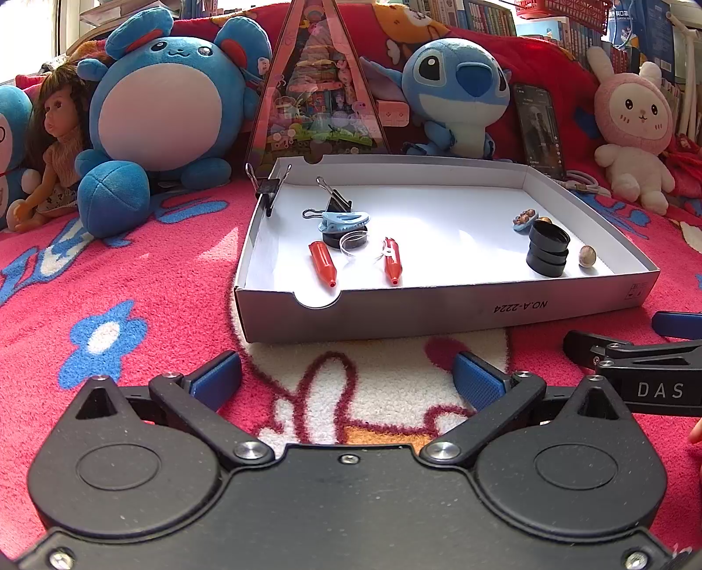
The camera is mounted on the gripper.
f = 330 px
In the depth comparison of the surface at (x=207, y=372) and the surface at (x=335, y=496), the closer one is the surface at (x=335, y=496).
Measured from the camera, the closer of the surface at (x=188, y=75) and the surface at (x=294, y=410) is the surface at (x=294, y=410).
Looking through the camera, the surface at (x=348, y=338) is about 0.162 m away.
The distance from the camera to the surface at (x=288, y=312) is 0.147 m.
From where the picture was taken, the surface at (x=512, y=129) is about 0.433 m away.
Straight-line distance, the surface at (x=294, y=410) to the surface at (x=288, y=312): 0.044 m.
